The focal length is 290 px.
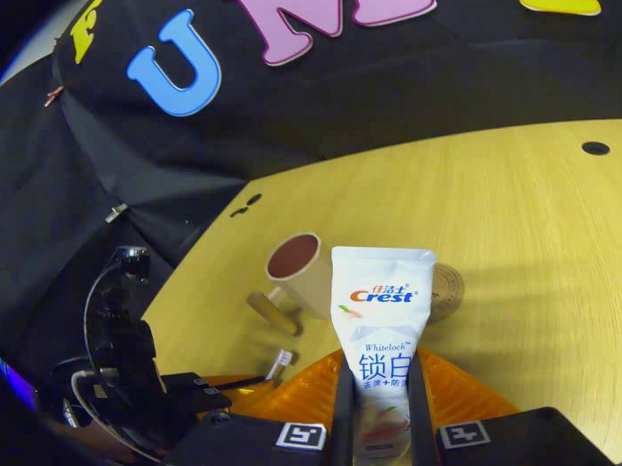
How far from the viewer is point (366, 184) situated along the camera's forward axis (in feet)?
1.804

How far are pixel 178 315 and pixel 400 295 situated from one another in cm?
57.2

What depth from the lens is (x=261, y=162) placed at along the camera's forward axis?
0.814m

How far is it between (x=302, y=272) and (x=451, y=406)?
0.713ft

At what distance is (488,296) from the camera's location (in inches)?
9.47

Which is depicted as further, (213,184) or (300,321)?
(213,184)

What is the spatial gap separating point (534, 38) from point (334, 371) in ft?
1.960

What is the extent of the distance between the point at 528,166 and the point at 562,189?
89 millimetres

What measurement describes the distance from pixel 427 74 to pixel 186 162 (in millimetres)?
762

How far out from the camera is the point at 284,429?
0.068 m

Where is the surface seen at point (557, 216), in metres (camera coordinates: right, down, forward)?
(0.296, -0.023, 0.250)

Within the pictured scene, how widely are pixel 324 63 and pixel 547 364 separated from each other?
0.639 metres

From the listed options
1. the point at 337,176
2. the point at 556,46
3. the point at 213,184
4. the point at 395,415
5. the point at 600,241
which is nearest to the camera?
the point at 395,415

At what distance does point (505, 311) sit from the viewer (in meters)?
0.217

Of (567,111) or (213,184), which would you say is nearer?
(567,111)

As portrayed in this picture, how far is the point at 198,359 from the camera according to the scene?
0.408 metres

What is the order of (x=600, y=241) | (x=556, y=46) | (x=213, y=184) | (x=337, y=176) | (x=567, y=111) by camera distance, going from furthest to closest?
(x=213, y=184)
(x=337, y=176)
(x=567, y=111)
(x=556, y=46)
(x=600, y=241)

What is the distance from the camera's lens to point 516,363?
6.80 inches

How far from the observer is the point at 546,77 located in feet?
1.010

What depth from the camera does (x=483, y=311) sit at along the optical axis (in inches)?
9.12

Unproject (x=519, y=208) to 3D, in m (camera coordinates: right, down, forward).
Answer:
(0.270, -0.037, 0.298)

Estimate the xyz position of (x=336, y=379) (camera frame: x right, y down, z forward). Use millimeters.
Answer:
(8, 74, 111)

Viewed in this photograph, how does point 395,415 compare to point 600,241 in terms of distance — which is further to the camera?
point 600,241
